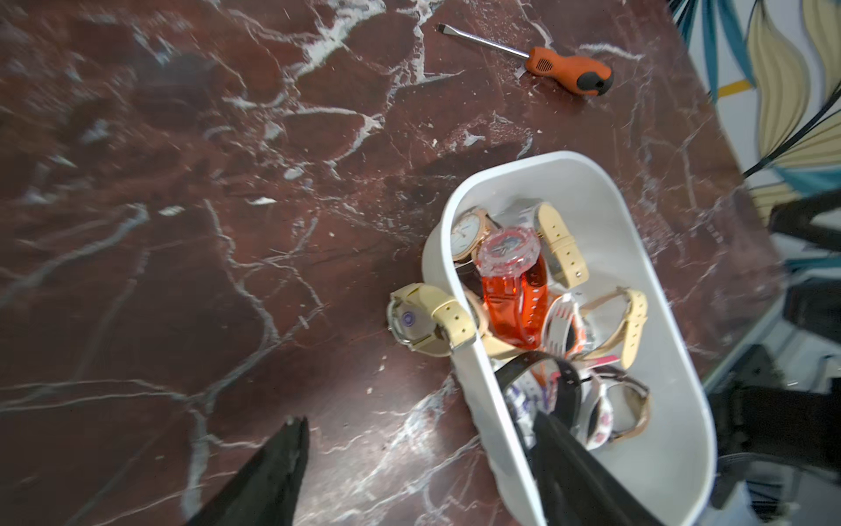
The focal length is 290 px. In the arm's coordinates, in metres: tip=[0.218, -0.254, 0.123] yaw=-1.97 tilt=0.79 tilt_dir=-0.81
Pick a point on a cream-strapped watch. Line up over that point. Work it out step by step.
Cream-strapped watch: pixel (445, 329)
Going straight down, the gripper lands at: (357, 383)
Offset right in the picture ≈ 0.028 m
Offset up in the picture ≈ 0.030 m
Picture right, in the arm's axes = (cos(yaw), sin(yaw)) = (cos(-1.97), sin(-1.97)) = (-0.389, -0.921)
Picture up, in the arm's axes = (-sin(yaw), cos(yaw)) = (0.921, -0.389)
Move = offset right * picture right + offset up * picture up = 0.028 * (-0.389, -0.921) + 0.030 * (0.921, -0.389) = (0.017, -0.037) m
Target = tip + move = (0.218, -0.254) + (0.017, -0.037) = (0.235, -0.291) m
Distance to move = sqrt(0.017^2 + (-0.037)^2) = 0.041 m
Lined up to begin with (within 0.02 m)? 0.041 >= 0.02, so no
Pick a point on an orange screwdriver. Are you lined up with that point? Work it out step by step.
Orange screwdriver: pixel (579, 73)
Going straight down, the gripper lands at: (357, 383)
Offset right in the picture ≈ 0.212 m
Offset up in the picture ≈ 0.276 m
Picture right, in the arm's axes = (cos(yaw), sin(yaw)) = (cos(-1.97), sin(-1.97)) = (-0.389, -0.921)
Picture up, in the arm's axes = (-sin(yaw), cos(yaw)) = (0.921, -0.389)
Move = offset right * picture right + offset up * picture up = 0.212 * (-0.389, -0.921) + 0.276 * (0.921, -0.389) = (0.172, -0.303) m
Target = tip + move = (0.218, -0.254) + (0.172, -0.303) = (0.390, -0.557) m
Distance to move = sqrt(0.172^2 + (-0.303)^2) = 0.348 m
Lined up (within 0.02 m)? 0.348 >= 0.02, so no
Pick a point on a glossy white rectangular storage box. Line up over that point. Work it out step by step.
Glossy white rectangular storage box: pixel (664, 463)
Going straight down, the gripper lands at: (357, 383)
Offset right in the picture ≈ 0.231 m
Offset up in the picture ≈ -0.062 m
Picture right, in the arm's axes = (cos(yaw), sin(yaw)) = (cos(-1.97), sin(-1.97)) = (-0.389, -0.921)
Picture up, in the arm's axes = (-sin(yaw), cos(yaw)) = (0.921, -0.389)
Move = offset right * picture right + offset up * picture up = 0.231 * (-0.389, -0.921) + (-0.062) * (0.921, -0.389) = (-0.147, -0.189) m
Target = tip + move = (0.218, -0.254) + (-0.147, -0.189) = (0.071, -0.443) m
Distance to move = sqrt((-0.147)^2 + (-0.189)^2) = 0.239 m
Lined up to begin with (within 0.02 m)? 0.239 >= 0.02, so no
